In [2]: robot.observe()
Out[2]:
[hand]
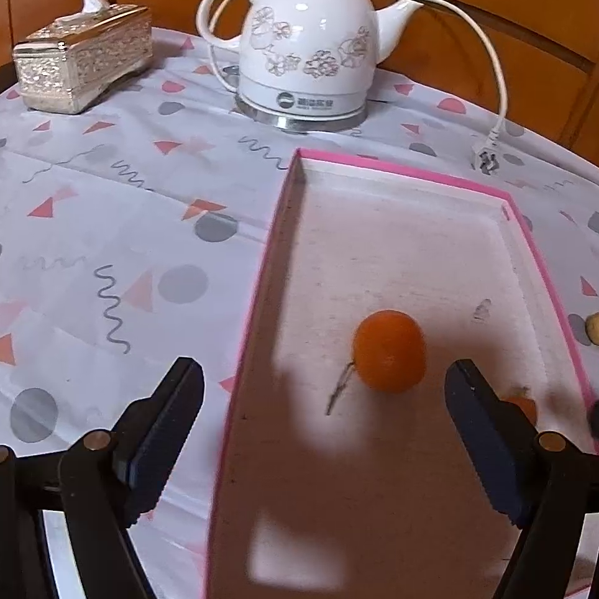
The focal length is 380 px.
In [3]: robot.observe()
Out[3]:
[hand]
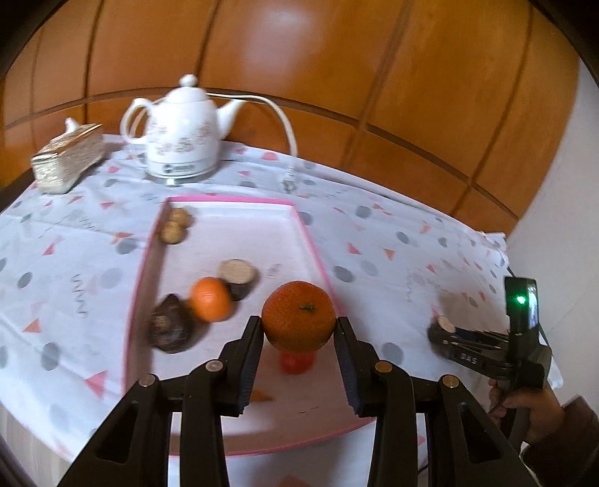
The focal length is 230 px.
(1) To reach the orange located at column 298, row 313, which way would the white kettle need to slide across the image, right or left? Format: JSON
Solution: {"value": "right"}
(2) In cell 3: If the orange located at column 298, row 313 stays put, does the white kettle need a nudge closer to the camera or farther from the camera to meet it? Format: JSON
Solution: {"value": "closer"}
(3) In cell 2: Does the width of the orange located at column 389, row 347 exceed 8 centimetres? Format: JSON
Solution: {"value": false}
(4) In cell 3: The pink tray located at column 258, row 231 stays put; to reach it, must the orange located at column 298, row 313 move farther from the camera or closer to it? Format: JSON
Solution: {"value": "farther"}
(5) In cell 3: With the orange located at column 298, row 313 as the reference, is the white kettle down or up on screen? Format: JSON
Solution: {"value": "up"}
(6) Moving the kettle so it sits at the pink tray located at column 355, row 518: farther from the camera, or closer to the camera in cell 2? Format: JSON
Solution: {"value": "closer"}
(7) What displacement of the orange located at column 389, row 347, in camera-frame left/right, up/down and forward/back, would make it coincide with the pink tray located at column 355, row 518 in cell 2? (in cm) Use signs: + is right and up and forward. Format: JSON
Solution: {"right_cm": -1.6, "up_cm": -7.4, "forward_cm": -3.0}
